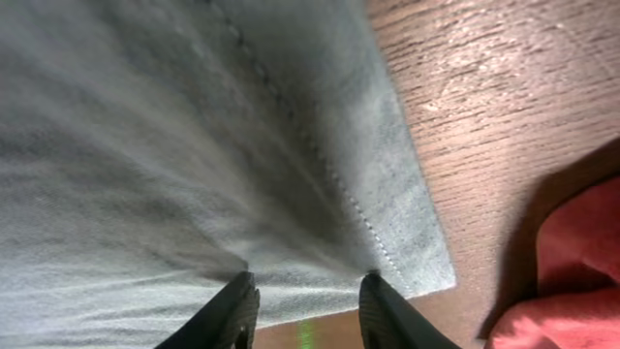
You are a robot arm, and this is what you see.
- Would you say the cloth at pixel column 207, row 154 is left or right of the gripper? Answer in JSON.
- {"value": "left"}
